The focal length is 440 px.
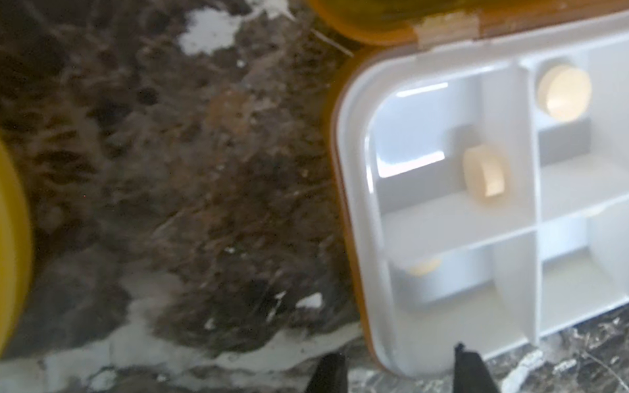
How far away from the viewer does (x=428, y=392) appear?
0.120 metres

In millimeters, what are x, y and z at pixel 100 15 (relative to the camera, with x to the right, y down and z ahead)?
(-35, -29, 79)

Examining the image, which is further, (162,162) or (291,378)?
(291,378)

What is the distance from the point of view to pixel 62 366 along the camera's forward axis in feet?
0.333

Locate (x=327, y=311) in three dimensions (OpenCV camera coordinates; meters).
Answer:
(0.004, 0.024, 0.106)

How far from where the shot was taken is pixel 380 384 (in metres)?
0.116

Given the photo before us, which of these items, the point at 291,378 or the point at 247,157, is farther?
the point at 291,378

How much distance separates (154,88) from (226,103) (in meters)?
0.012

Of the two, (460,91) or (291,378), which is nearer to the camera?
(460,91)

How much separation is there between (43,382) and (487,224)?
3.57 inches

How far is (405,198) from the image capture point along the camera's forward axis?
0.090m

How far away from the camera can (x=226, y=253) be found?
0.321 ft

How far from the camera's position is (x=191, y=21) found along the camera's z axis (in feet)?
0.265

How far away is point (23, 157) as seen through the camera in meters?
0.086

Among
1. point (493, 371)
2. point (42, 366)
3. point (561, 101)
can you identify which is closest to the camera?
point (561, 101)

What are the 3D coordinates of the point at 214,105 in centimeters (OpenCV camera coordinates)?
(-1.8, -1.6, 8.7)

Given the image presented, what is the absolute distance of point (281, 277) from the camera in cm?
10.2

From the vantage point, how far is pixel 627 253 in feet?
0.293

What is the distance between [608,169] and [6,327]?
0.109 metres

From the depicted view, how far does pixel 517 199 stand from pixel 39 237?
0.291ft

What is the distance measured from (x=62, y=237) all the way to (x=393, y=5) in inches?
2.90

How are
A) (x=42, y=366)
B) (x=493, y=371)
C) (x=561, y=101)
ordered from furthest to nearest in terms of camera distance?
1. (x=493, y=371)
2. (x=42, y=366)
3. (x=561, y=101)
